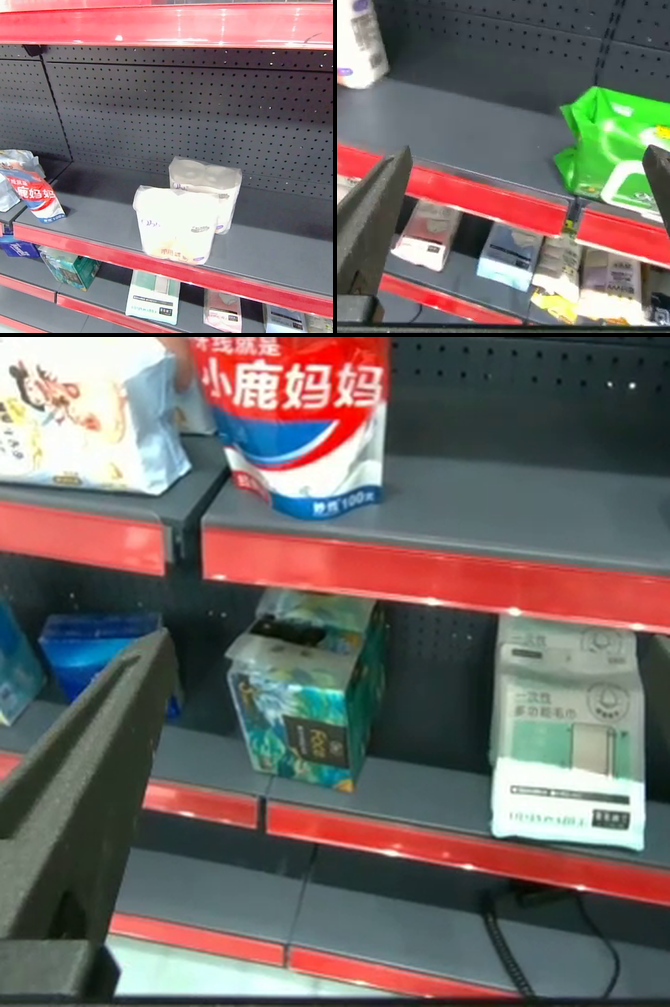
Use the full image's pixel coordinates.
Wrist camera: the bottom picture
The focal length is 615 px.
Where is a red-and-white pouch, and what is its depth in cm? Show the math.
Position in the image: (294, 421)
Opposite edges: (217, 428), (385, 428)
Size in the image = 385 - 217 = 168 px
Physical size ≈ 12.7 cm
Depth = focal length × physical size / size in the image = 615 × 12.7 / 168 = 46.5 cm
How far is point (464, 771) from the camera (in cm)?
78.3
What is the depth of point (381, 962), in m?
0.952
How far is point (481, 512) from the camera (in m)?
0.479
